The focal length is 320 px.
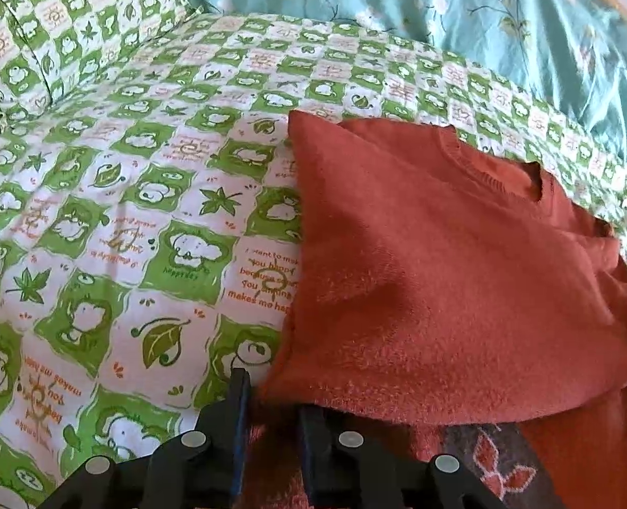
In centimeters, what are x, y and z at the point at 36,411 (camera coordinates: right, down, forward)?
(-11.1, 6.1, 8.0)

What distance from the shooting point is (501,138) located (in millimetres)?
343

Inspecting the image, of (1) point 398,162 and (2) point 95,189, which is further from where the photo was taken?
(1) point 398,162

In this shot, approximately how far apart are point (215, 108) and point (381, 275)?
0.712ft

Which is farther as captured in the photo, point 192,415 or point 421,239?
point 421,239

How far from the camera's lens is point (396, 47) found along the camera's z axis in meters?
0.39

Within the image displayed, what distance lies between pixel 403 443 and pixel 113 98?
0.37m

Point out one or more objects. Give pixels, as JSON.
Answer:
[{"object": "leaf motif", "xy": [519, 478]}]

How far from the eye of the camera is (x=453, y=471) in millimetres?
61

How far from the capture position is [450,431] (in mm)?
116

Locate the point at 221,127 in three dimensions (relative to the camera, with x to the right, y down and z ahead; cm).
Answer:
(-7.1, -10.6, 23.8)

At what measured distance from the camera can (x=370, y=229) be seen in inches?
6.08

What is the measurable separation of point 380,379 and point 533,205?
0.915 ft

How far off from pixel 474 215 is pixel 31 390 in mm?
283

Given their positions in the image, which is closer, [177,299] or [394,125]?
[177,299]

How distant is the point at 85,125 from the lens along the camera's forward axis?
0.21 metres

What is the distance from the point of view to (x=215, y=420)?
7.8 cm

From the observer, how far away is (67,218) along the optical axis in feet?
0.49
